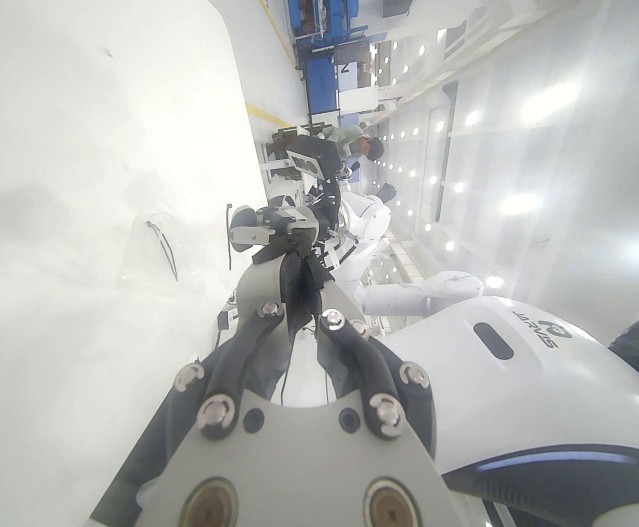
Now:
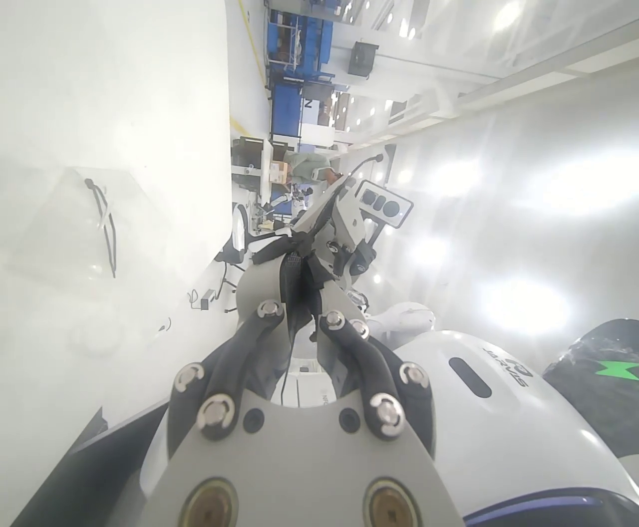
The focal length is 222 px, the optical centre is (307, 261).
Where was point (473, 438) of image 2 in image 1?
[485, 396]
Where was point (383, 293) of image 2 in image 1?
[460, 261]
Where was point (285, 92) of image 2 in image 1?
[317, 65]
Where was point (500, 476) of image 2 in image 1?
[511, 430]
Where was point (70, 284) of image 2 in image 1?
[151, 289]
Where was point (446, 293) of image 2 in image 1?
[546, 250]
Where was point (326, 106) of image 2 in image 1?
[365, 63]
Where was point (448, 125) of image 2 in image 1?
[531, 31]
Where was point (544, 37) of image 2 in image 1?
out of view
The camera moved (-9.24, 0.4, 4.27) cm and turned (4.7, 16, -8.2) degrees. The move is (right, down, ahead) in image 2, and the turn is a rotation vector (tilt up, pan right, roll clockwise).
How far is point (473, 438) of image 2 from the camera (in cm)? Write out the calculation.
In image 1: (485, 396)
Lens distortion: small
Without the rotation = (485, 396) rotated by (-4.7, -16, 8.2) degrees = (388, 417)
Shift in x = 388 − 473 = -85 px
Pixels from centre = 388 − 307 = 81 px
Depth = (focal length × move right − pixels from centre × move ahead) ÷ shift = (222 × (-9.24) − 81 × 4.27) ÷ (-85) = (-2051.28 − 345.87) ÷ (-85) = -2397.15 ÷ (-85) = 28.2 cm
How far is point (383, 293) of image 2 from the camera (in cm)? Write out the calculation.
In image 1: (460, 261)
Lens distortion: small
Without the rotation = (460, 261) rotated by (-4.7, -16, 8.2) degrees = (380, 293)
Shift in x = 380 − 383 = -3 px, too small to triangulate
Depth by eye ≈ 588.8 cm
